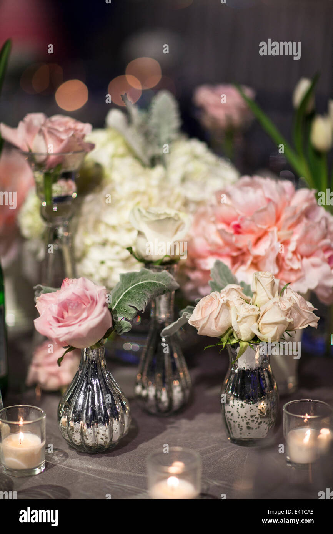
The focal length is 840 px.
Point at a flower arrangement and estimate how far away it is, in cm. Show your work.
Pixel: (134, 184)
Edges: (76, 258), (182, 134)
Apparent size = √((182 - 76)² + (258 - 134)²) = 163 px
Real size ≈ 22.7 cm
Depth = focal length × real size / apparent size = 840 × 22.7 / 163 = 117.0 cm
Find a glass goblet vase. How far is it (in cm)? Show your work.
Pixel: (56, 210)
Edges: (55, 154), (58, 286)
Apparent size = √((58 - 55)² + (286 - 154)²) = 132 px
Real size ≈ 17.1 cm
Depth = focal length × real size / apparent size = 840 × 17.1 / 132 = 108.8 cm
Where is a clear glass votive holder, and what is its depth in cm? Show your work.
Pixel: (174, 474)
Edges: (148, 479), (200, 469)
Apparent size = √((200 - 148)² + (479 - 469)²) = 53 px
Real size ≈ 5.5 cm
Depth = focal length × real size / apparent size = 840 × 5.5 / 53 = 87.2 cm
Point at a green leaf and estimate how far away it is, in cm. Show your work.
Pixel: (275, 135)
Edges: (235, 83), (310, 186)
Apparent size = √((310 - 235)² + (186 - 83)²) = 127 px
Real size ≈ 18.2 cm
Depth = focal length × real size / apparent size = 840 × 18.2 / 127 = 120.4 cm
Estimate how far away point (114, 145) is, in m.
1.212
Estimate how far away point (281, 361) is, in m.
1.103
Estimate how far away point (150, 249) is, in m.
1.004
